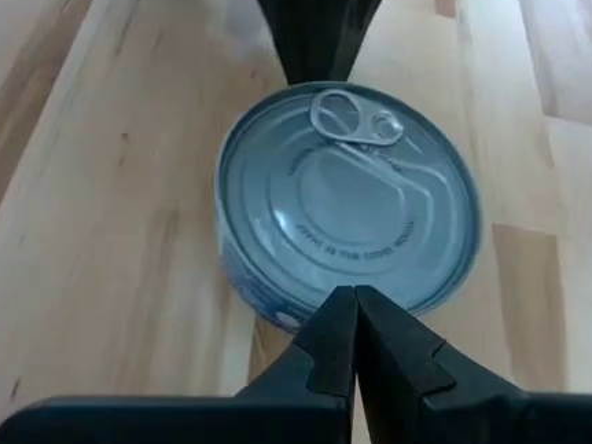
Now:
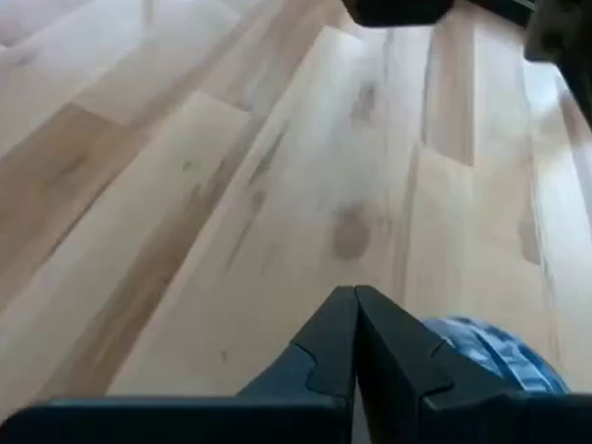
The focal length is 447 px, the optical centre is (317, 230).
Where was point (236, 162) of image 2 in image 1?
out of view
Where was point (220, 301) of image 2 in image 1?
[110, 92]
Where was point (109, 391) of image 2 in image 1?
[12, 181]
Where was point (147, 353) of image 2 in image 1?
[43, 146]
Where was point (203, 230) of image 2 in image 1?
[80, 29]
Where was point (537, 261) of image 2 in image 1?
[452, 15]
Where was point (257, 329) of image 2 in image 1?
[154, 111]
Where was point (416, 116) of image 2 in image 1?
out of view
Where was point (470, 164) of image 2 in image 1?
out of view
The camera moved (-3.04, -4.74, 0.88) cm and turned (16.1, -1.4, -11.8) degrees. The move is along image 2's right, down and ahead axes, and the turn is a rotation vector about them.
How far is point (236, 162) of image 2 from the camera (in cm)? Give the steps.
Match in image 1: out of view, so can't triangulate
Estimated depth ≈ 22.8 cm
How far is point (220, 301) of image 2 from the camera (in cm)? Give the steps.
Match in image 1: (110, 92)
Lens distortion: small
Corrected for the turn = (110, 92) rotated by (-16.1, 1.4, 11.8) degrees = (152, 186)
Disparity in y = 186 - 301 = -115 px
Pixels from centre = 186 - 230 = -44 px
Depth = (focal length · move down - pixels from centre · move ahead) / disparity = (447 · (-4.74) - (-44) · 0.88) / (-115) = (-2118.78 - (-38.72)) / (-115) = -2080.06 / (-115) = 18.1 cm
